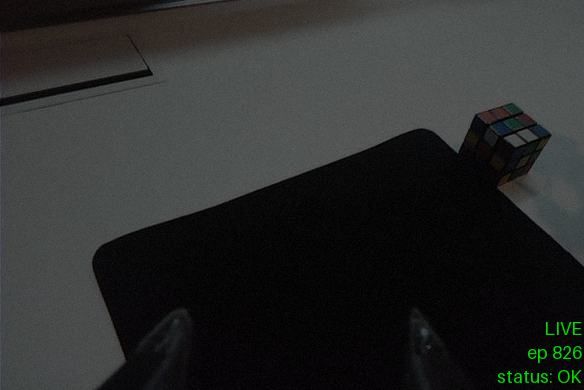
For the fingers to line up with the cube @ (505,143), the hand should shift 16.5 centimeters right.
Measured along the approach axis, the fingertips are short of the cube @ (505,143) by 34.5 centimeters.
